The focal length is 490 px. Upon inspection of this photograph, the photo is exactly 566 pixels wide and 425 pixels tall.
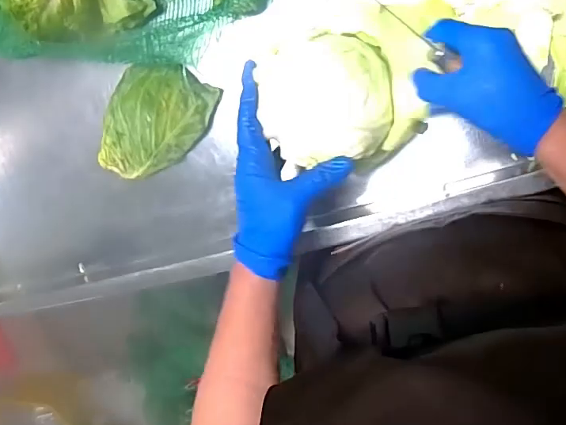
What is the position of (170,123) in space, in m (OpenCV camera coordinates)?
(-0.120, -0.090, 0.500)

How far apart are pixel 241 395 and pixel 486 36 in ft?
1.10

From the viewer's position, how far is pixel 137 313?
1466 millimetres

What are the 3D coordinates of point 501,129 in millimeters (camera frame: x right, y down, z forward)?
(152, -58, 314)

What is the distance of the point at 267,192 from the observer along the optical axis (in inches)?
15.51

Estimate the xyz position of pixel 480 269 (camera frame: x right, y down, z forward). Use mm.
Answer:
(144, 44, 339)

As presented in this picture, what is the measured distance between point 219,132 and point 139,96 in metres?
0.10

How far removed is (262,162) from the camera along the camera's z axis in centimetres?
39.5

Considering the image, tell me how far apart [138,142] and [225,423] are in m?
0.29

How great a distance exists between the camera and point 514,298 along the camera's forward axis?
31.3 centimetres

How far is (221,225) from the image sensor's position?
1.837ft

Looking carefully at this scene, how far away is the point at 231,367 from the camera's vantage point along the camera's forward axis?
1.274 feet

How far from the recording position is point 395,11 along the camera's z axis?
42.1cm

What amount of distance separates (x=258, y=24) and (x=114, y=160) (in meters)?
0.22

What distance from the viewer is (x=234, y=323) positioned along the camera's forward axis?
399mm

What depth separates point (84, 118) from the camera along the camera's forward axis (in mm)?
577
